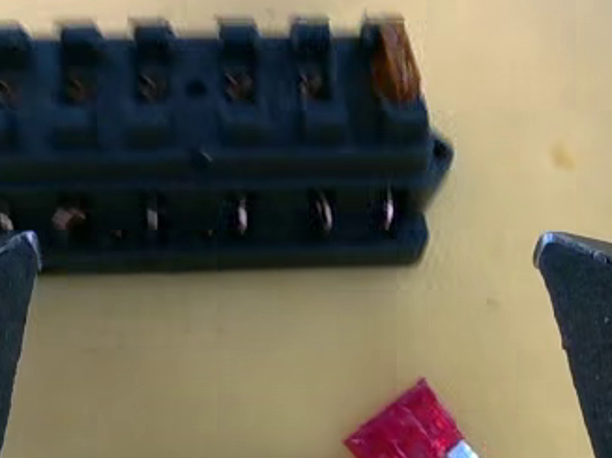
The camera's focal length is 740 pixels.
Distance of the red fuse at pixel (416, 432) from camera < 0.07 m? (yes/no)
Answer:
No
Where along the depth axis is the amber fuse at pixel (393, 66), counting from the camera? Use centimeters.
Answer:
15.0 cm
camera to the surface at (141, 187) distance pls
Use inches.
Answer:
5.7 in
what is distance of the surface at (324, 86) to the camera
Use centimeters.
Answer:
15.3 cm
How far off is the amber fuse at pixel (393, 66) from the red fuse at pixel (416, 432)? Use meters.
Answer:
0.070 m
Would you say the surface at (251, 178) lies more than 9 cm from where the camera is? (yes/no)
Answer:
Yes
